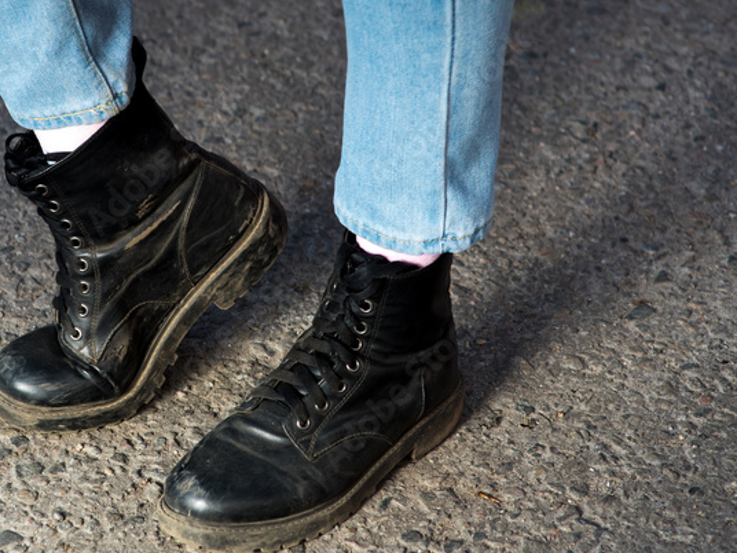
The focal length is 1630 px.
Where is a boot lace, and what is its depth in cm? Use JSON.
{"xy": [326, 347], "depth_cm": 120.8}
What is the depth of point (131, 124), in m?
1.23
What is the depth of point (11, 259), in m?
1.44
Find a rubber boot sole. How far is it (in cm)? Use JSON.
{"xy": [319, 512], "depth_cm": 118.5}
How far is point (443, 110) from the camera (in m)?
1.11
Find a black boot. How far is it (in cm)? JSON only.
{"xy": [128, 262], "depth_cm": 125.3}
